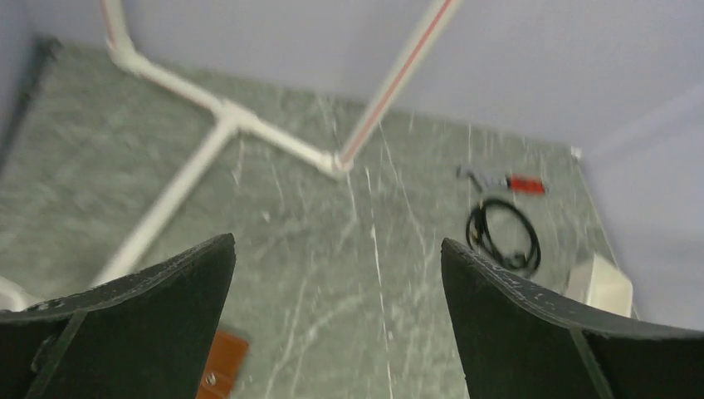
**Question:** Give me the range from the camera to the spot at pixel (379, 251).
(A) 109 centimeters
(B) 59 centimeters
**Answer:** (B)

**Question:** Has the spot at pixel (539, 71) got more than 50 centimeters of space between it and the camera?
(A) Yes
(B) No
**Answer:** (A)

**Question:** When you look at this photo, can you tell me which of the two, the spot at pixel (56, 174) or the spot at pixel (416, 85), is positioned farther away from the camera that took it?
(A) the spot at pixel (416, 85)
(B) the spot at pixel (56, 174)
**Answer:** (A)

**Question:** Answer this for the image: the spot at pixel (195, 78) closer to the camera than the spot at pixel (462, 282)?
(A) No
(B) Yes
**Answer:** (A)

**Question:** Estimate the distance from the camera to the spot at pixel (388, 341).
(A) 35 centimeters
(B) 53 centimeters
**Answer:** (B)

